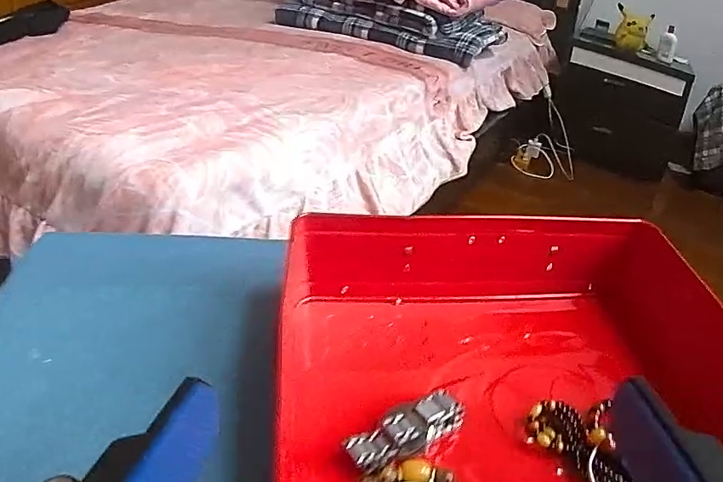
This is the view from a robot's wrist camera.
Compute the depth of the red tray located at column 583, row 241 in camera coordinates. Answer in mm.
347
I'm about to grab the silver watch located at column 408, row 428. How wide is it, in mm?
26
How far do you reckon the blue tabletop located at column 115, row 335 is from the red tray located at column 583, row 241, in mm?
315
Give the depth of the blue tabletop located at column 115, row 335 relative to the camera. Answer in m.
0.288
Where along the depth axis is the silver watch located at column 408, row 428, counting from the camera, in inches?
9.7
